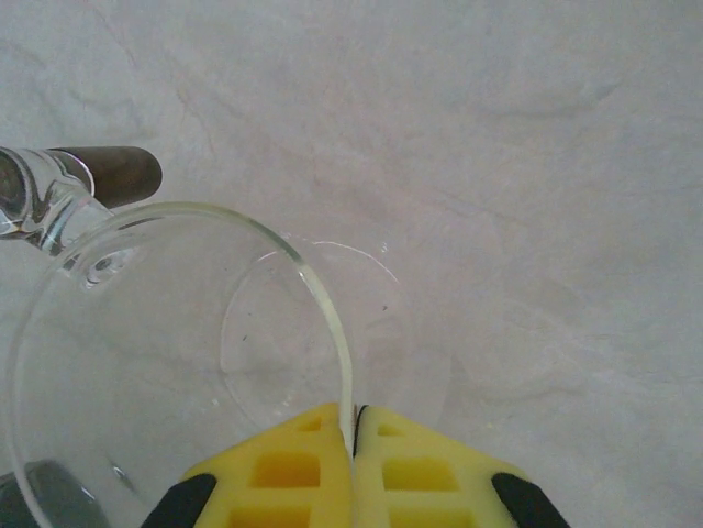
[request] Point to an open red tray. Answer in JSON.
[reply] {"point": null}
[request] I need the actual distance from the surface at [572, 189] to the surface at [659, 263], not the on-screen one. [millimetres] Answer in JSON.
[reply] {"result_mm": 49}
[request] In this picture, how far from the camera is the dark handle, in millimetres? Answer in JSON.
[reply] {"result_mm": 141}
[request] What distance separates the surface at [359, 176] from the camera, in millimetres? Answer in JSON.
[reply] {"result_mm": 220}
